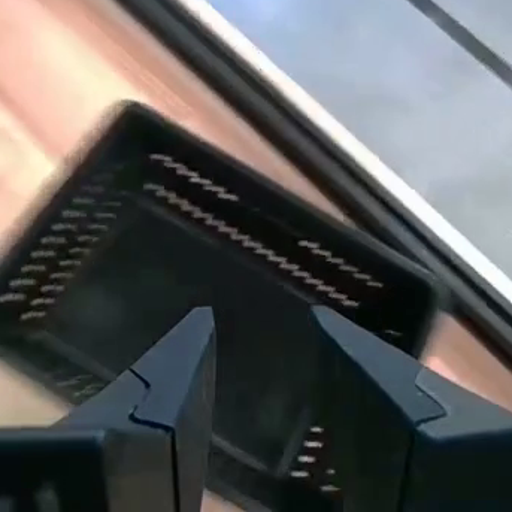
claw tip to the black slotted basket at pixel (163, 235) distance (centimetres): 14.9
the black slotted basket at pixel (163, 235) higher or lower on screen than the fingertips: higher
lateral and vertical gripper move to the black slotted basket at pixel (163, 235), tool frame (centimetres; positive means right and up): -4.0, -2.7
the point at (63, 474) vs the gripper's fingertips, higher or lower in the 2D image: lower
